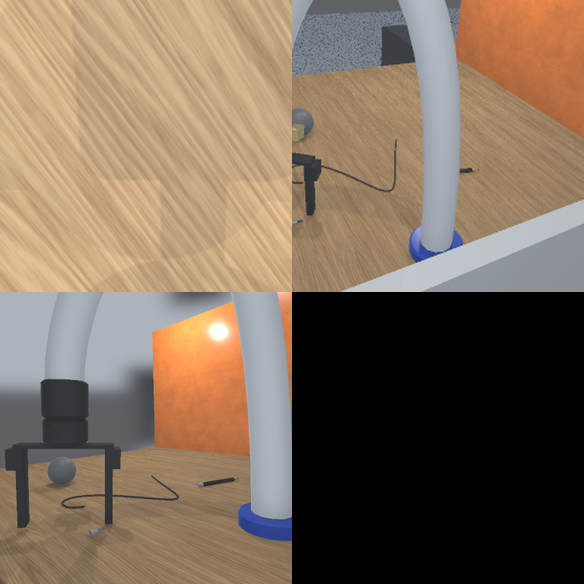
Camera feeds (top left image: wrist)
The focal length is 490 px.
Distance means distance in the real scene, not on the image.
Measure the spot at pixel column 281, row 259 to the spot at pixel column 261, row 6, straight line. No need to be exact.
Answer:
66 mm
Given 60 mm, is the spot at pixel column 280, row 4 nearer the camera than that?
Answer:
no
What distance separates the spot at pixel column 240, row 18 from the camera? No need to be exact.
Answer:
108 mm
